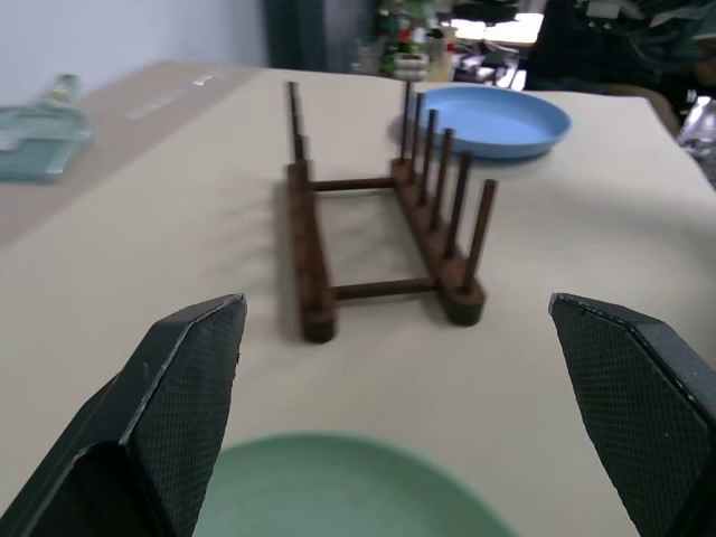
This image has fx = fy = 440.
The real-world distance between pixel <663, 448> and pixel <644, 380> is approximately 1.0 centimetres.
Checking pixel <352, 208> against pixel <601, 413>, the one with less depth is pixel <601, 413>.
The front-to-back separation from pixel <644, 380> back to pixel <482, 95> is 53.1 centimetres.
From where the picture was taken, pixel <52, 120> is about 49.7 centimetres away.
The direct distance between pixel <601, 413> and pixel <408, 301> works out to 20.8 centimetres.
